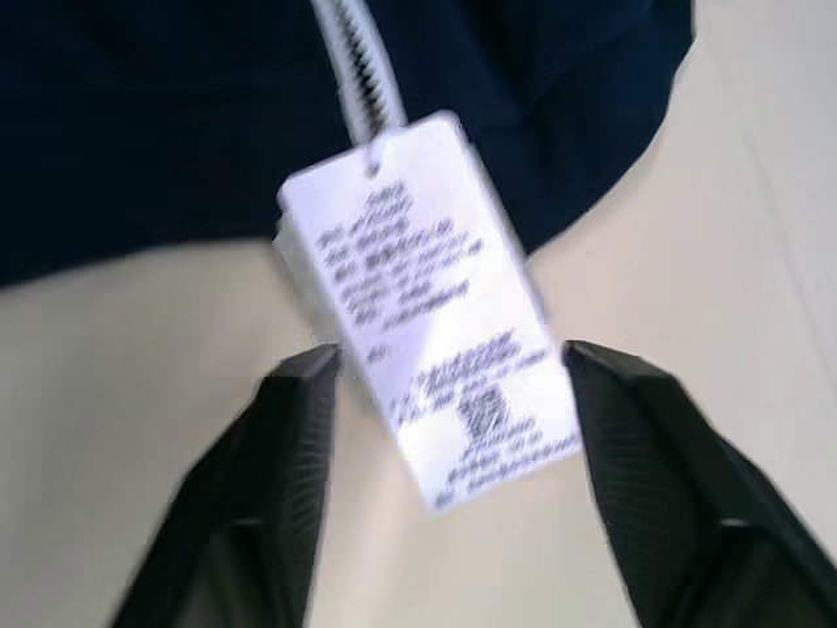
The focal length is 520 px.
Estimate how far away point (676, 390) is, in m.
0.072
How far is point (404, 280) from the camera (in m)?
0.123
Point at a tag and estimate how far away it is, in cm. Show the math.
Pixel: (432, 301)
Edges: (352, 353), (523, 271)
Span in the image = sqrt((523 - 352)^2 + (353 - 271)^2) = 190 px
Real span ≈ 4.7 cm
Depth = focal length * real span / span in the image = 520 * 4.7 / 190 = 12.9 cm
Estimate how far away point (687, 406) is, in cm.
7.0
